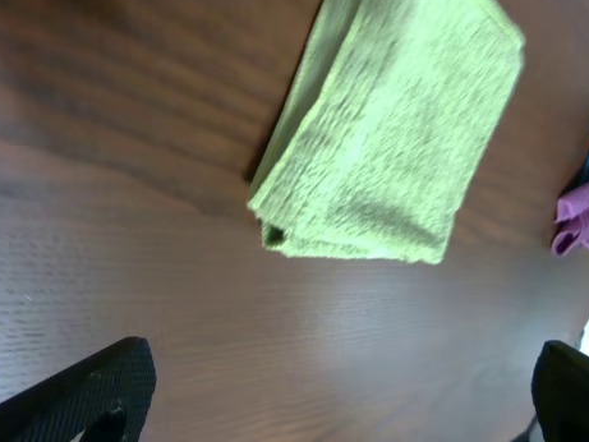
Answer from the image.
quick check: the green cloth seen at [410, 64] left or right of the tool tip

right

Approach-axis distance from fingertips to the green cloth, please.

15.0 cm

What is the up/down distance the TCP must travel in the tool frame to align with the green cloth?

up by 4.7 cm

